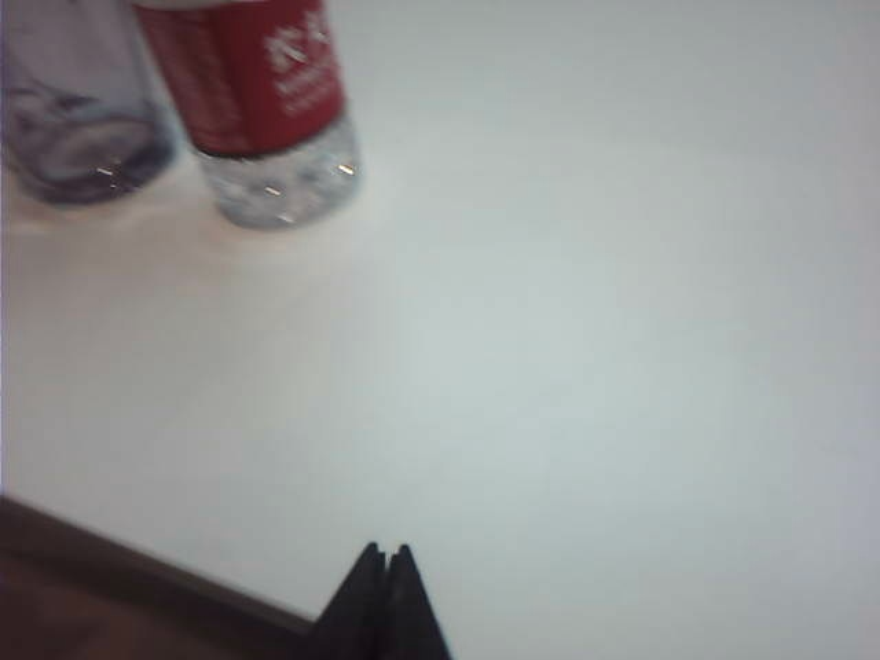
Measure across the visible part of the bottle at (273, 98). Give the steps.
Real size ~ 5.6 cm
Opposite edges: (184, 120), (340, 83)
Apparent size = sqrt((340 - 184)**2 + (120 - 83)**2) = 160 px
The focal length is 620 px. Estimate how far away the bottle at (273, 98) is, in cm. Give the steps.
Depth = focal length * real size / apparent size = 620 * 5.6 / 160 = 21.7 cm
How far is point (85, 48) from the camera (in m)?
0.235
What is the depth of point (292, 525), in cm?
17.0
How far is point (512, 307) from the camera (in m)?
0.215
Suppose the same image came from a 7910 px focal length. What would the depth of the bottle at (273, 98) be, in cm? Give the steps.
Depth = focal length * real size / apparent size = 7910 * 5.6 / 160 = 276.9 cm
